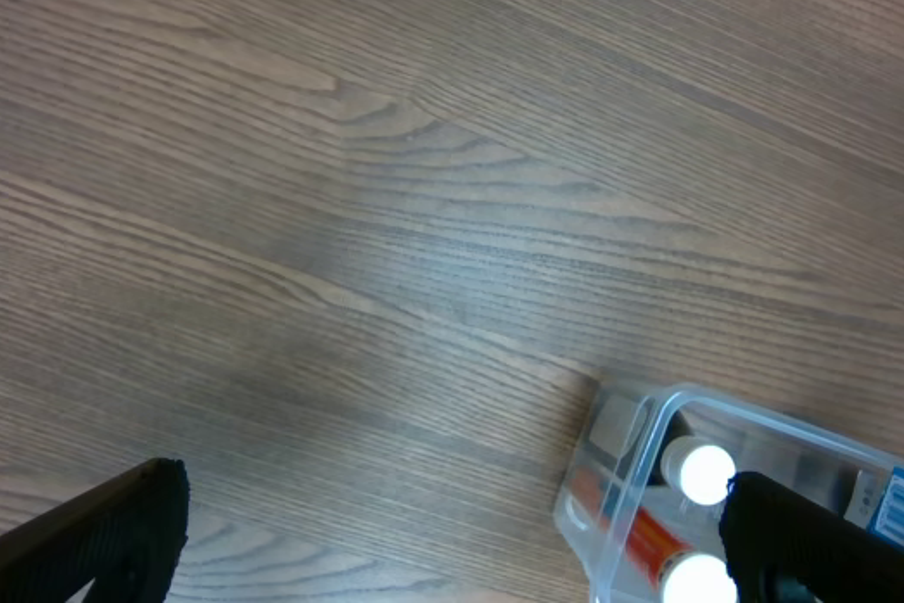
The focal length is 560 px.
Input: Left or right of the gripper: the container near [806, 470]? Reply in plain English.
Output: The container near [806, 470]? right.
Input: How far is the white cap near [699, 465] laterally from where the fingertips are, in centimeters? Reply in plain English.
Output: About 12.0 centimetres right, I think.
